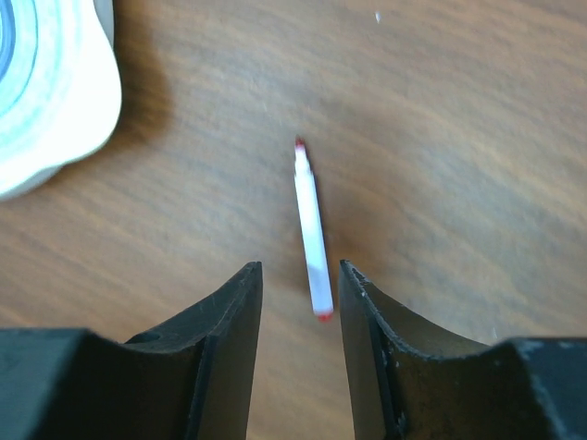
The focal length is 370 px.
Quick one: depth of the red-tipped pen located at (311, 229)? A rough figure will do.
17 cm
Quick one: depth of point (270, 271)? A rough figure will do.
19 cm
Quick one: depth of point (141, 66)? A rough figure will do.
18 cm
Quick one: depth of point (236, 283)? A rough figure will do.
12 cm
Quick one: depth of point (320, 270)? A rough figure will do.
18 cm
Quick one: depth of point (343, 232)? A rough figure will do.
18 cm
